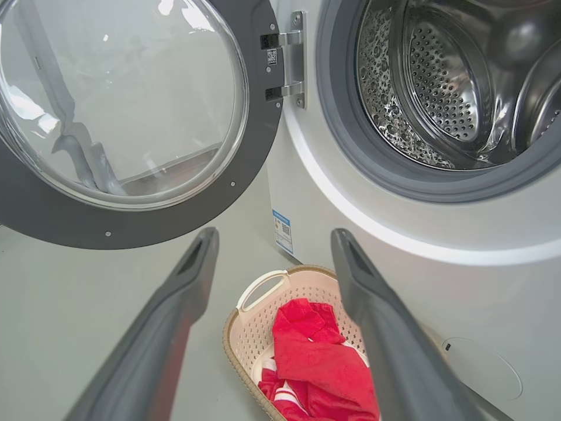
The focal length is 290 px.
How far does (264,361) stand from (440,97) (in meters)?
0.654

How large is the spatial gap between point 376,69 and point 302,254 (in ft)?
1.417

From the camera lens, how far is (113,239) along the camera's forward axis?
0.388 metres

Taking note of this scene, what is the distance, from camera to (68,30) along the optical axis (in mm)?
269

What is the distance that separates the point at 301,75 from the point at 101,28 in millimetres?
270

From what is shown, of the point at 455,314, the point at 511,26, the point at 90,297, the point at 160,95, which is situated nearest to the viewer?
the point at 160,95

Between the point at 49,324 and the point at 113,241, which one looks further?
the point at 49,324

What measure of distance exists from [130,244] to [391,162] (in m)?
0.400

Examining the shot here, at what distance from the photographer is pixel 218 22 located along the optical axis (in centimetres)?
32.9

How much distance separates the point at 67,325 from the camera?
57.0 centimetres

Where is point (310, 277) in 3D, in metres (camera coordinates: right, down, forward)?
(0.051, 0.118, 0.513)

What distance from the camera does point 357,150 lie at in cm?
43.4

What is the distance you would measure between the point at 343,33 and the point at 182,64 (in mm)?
218

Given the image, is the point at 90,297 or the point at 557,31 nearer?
the point at 557,31

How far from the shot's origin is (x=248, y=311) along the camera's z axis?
17.82 inches

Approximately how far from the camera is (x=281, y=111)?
1.483ft

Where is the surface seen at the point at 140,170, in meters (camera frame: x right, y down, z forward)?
(-0.179, -0.051, 0.357)

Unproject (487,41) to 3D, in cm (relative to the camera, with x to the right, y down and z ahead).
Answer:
(38.3, -31.2, 53.8)

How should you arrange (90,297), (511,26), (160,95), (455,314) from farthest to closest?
(90,297) > (511,26) > (455,314) > (160,95)

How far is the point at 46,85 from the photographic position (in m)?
0.276

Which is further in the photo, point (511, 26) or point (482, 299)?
point (511, 26)

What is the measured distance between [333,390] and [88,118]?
0.443m

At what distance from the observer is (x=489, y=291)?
0.347 meters
